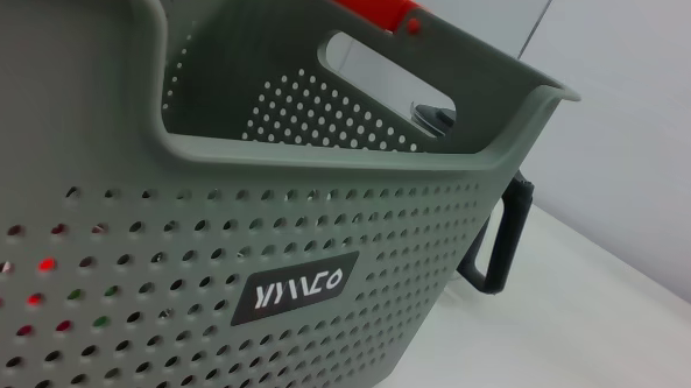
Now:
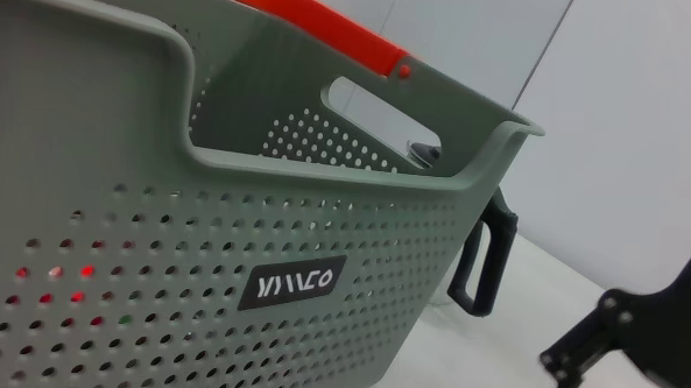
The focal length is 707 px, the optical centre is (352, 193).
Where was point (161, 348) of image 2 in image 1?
[136, 379]
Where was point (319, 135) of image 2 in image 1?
[316, 99]
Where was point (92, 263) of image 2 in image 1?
[41, 289]
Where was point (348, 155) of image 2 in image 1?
[350, 122]
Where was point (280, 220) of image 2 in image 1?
[281, 218]
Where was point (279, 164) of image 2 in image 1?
[276, 152]
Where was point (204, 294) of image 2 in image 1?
[189, 311]
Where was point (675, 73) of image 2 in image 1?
[690, 24]
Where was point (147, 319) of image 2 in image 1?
[117, 348]
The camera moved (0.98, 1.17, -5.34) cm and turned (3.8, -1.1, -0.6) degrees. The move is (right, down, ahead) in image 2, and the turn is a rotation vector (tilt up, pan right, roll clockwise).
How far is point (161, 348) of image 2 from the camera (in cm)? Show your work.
In image 1: (136, 379)
Lens distortion: small
Corrected for the turn = (136, 379) rotated by (-3.8, 1.1, 0.6) degrees = (144, 427)
Shift in y = 427 − 348 = 79 px
Pixels from centre = 427 − 193 = 234 px
Depth = (focal length × move down − pixels from centre × move ahead) ÷ shift = (707 × 1.17 − 234 × (-5.34)) ÷ 79 = (827.19 − (-1249.56)) ÷ 79 = 2076.75 ÷ 79 = 26.3 cm
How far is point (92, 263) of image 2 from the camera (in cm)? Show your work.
In image 1: (41, 289)
Lens distortion: small
Corrected for the turn = (41, 289) rotated by (-3.8, 1.1, 0.6) degrees = (52, 333)
Shift in y = 333 − 263 = 70 px
Pixels from centre = 333 − 193 = 140 px
Depth = (focal length × move down − pixels from centre × move ahead) ÷ shift = (707 × 1.17 − 140 × (-5.34)) ÷ 70 = (827.19 − (-747.6)) ÷ 70 = 1574.79 ÷ 70 = 22.5 cm
